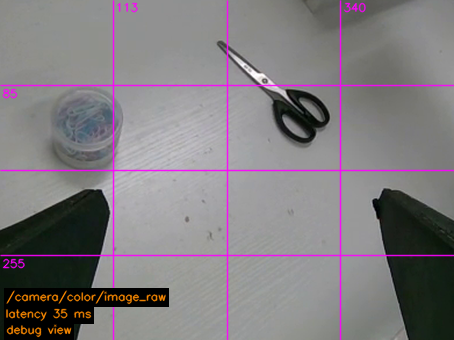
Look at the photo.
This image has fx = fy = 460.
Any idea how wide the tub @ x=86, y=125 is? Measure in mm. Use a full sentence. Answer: From the image, the width of the tub @ x=86, y=125 is estimated at 58 millimetres.
